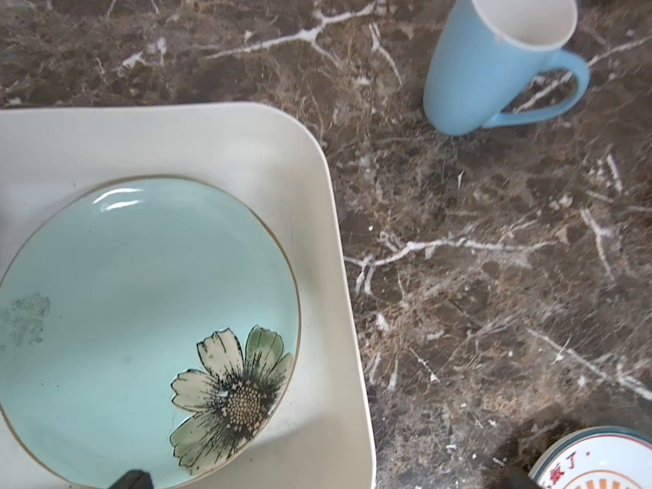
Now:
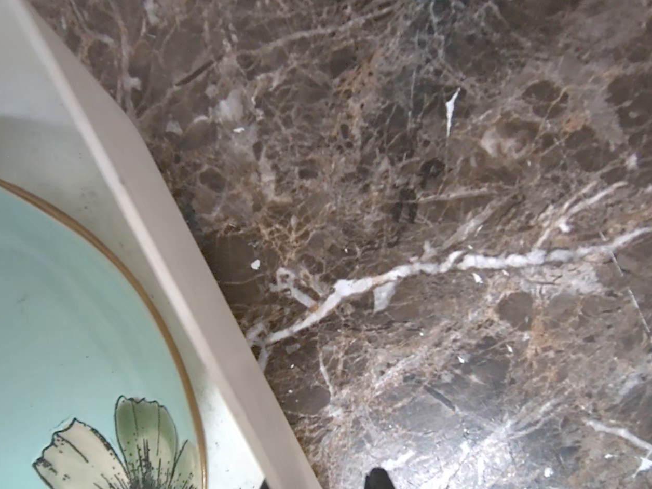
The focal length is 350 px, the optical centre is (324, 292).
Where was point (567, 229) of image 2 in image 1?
[512, 236]
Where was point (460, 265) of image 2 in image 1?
[464, 244]
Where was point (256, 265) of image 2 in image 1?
[370, 228]
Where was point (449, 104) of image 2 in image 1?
[459, 176]
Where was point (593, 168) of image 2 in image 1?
[522, 212]
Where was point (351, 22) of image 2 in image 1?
[418, 138]
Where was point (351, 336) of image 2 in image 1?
[413, 268]
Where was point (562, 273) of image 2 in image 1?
[512, 255]
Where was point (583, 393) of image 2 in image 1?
[525, 315]
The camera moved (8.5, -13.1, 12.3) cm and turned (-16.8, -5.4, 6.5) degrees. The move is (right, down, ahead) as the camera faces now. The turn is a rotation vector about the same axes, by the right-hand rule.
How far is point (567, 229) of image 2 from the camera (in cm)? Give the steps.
Same point in image 1: (512, 236)
Lens distortion: small
Without the rotation = (512, 236) rotated by (16.8, 5.4, -6.5) degrees = (566, 87)
Shift in y = 87 − 229 = -142 px
Pixels from centre = 87 − 292 = -205 px
Depth = (focal length × move down − pixels from centre × move ahead) / shift = (350 × (-13.1) − (-205) × 12.3) / (-142) = (-4585 − (-2521.5)) / (-142) = -2063.5 / (-142) = 14.5 cm
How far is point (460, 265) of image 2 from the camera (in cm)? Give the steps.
Same point in image 1: (464, 244)
Lens distortion: small
Without the rotation = (464, 244) rotated by (16.8, 5.4, -6.5) degrees = (507, 106)
Shift in y = 106 − 265 = -159 px
Pixels from centre = 106 − 292 = -186 px
Depth = (focal length × move down − pixels from centre × move ahead) / shift = (350 × (-13.1) − (-186) × 12.3) / (-159) = (-4585 − (-2287.8)) / (-159) = -2297.2 / (-159) = 14.4 cm
